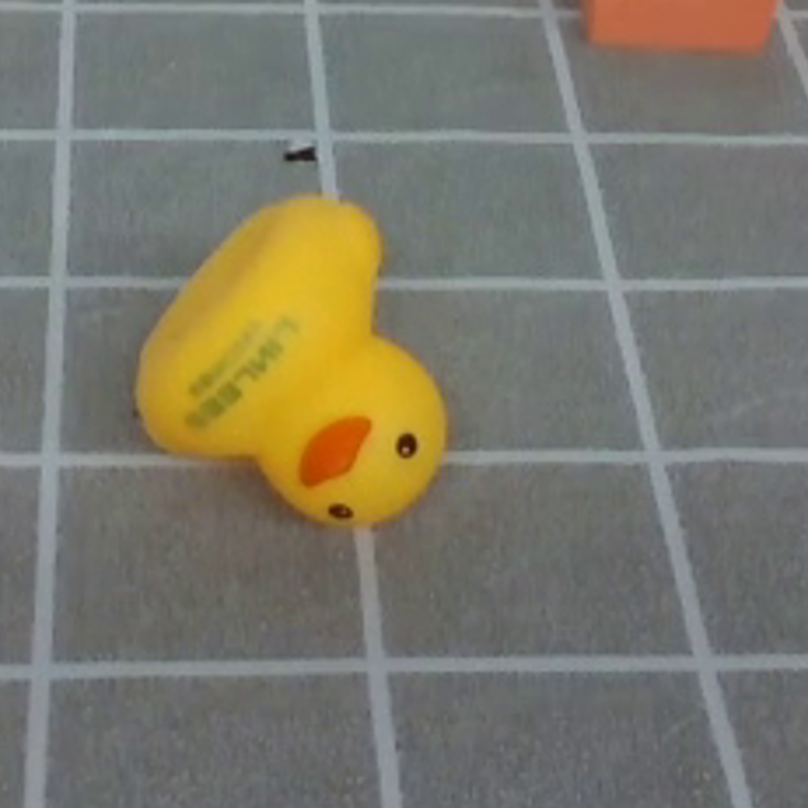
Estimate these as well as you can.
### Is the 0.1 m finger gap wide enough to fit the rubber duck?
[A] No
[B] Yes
B

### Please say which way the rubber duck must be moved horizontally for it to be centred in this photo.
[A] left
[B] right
B

